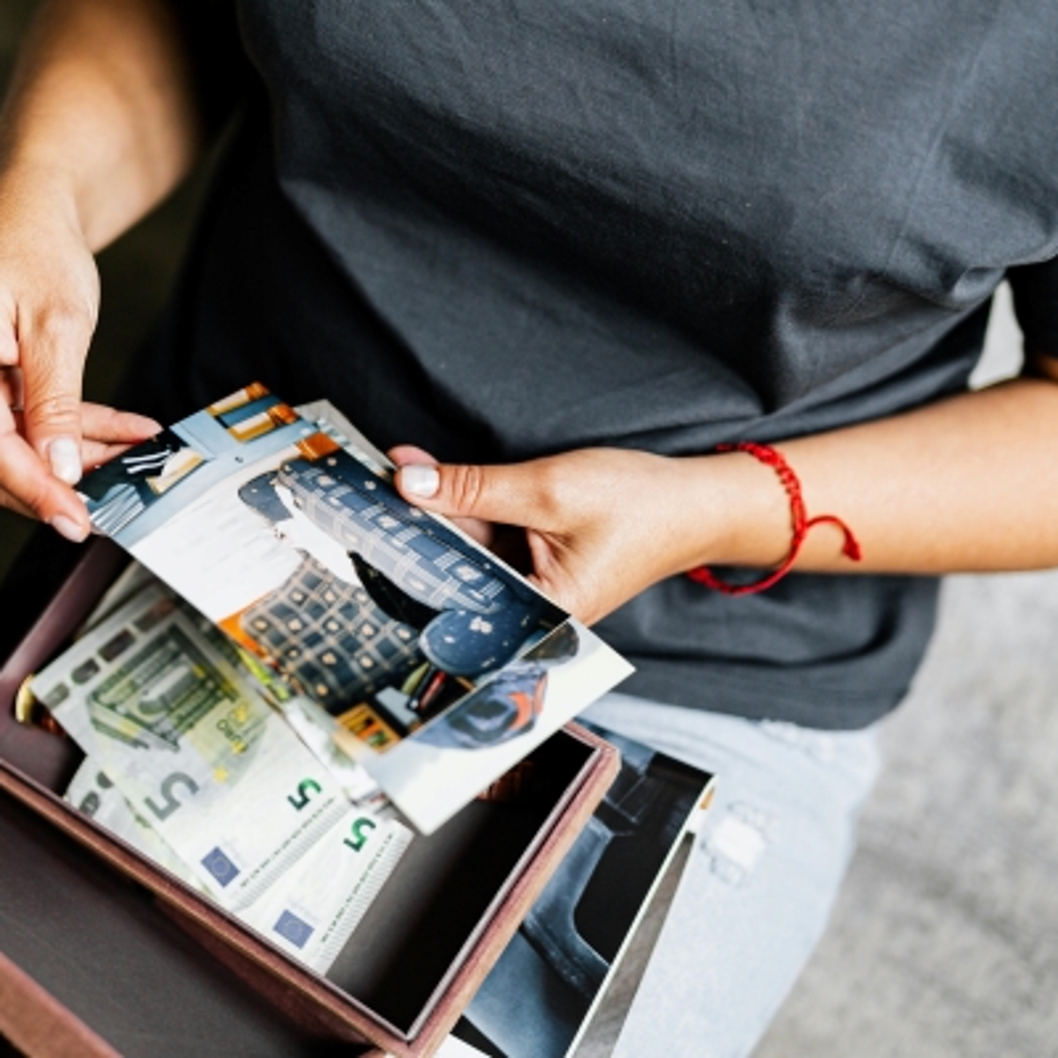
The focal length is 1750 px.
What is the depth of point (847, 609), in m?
0.67
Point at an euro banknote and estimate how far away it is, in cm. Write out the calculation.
Pixel: (191, 747)
Edge pixels: (93, 630), (292, 863)
Size in pixels = √((292 − 93)² + (863 − 630)²) = 306 px
Actual size ≈ 10.4 cm
Depth = focal length × actual size / size in pixels = 1750 × 10.4 / 306 = 59.5 cm
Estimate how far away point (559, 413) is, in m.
0.61
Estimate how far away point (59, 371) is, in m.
0.57
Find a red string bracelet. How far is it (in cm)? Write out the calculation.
Pixel: (797, 525)
Edge pixels: (749, 593), (797, 477)
Size in pixels = √((797 − 749)² + (593 − 477)²) = 126 px
Actual size ≈ 4.4 cm
Depth = focal length × actual size / size in pixels = 1750 × 4.4 / 126 = 61.1 cm
